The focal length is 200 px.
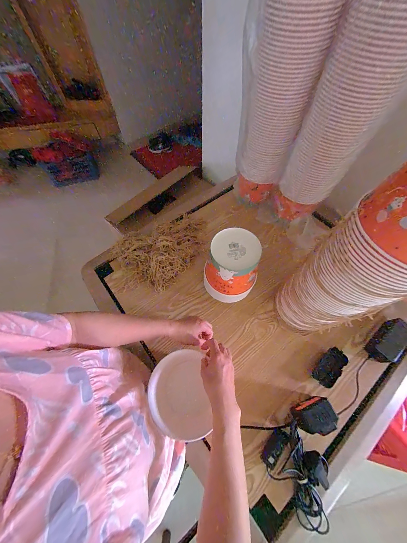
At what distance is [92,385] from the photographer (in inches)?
11.40

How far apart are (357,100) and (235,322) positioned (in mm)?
604

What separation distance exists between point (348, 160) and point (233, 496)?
737 millimetres

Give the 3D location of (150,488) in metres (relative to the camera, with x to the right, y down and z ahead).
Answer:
(-0.086, 0.356, 0.321)

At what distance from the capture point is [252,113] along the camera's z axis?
0.541 metres

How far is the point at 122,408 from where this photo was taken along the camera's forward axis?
0.307 metres

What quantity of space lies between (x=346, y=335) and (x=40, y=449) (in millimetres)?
703

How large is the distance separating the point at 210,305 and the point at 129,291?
27.3 cm

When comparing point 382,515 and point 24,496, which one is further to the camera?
point 382,515

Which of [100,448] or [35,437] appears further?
[100,448]

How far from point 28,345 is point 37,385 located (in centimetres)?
6.7

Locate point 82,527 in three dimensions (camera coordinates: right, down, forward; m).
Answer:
(-0.111, 0.234, 0.179)

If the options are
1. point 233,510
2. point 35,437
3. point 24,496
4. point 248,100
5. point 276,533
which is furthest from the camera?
point 248,100

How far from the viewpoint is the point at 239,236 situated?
51.2 cm

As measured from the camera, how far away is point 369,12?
0.324m

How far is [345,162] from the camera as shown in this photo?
52.1 centimetres

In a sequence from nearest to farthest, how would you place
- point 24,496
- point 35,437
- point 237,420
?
point 24,496
point 35,437
point 237,420

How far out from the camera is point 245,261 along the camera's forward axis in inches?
19.13

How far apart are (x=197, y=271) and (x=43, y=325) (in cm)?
44.5

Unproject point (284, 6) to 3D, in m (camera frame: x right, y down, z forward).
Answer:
(0.151, -0.494, 0.366)

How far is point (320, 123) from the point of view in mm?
487

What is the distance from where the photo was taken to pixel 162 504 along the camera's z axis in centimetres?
36.9

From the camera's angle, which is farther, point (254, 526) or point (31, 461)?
point (254, 526)
